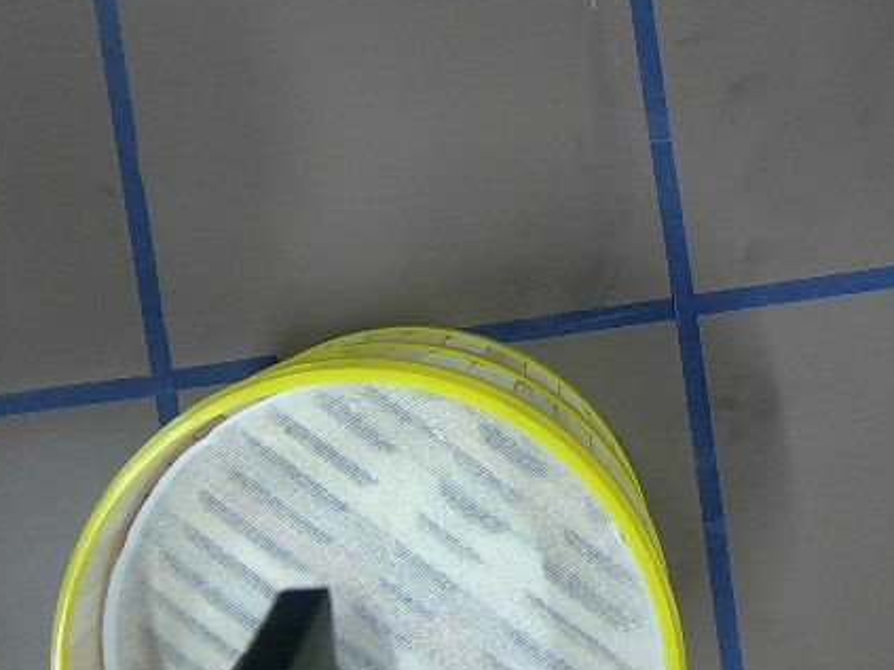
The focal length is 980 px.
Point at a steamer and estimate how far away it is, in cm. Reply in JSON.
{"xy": [368, 563], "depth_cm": 37.1}
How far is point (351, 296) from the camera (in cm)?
45.3
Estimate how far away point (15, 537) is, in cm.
46.1
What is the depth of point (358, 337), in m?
0.443
